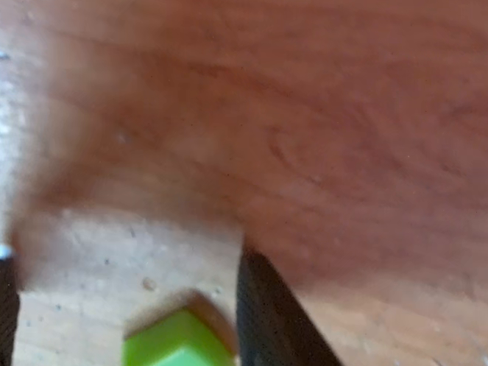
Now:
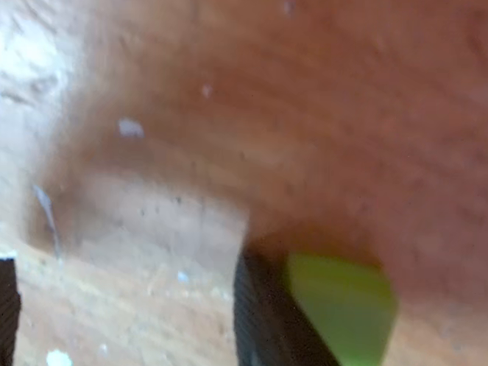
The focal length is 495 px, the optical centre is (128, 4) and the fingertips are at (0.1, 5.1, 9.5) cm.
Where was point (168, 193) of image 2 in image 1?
[48, 303]
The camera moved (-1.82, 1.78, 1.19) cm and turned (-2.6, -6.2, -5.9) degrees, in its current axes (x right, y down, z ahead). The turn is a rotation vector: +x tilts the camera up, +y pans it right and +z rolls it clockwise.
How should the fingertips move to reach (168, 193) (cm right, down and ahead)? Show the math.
In image 1: (48, 303)
Lens distortion: small
With the camera's turn undone = (48, 303) rotated by (2.6, 6.2, 5.9) degrees = (76, 263)
Shift in x = 76 - 168 = -92 px
Pixels from centre = 76 - 128 = -52 px
Depth = (focal length * move right - pixels from centre * move ahead) / shift = (495 * (-1.82) - (-52) * 1.19) / (-92) = (-900.9 - (-61.88)) / (-92) = -839.02 / (-92) = 9.1 cm
Right of the camera ~ 0.8 cm
Down from the camera ~ 3.3 cm
Offset = (right, down, depth) - fingertips = (0.8, 3.3, 9.1) - (0.1, 5.1, 9.5) = (0.7, -1.8, -0.4) cm
Between the fingers? no
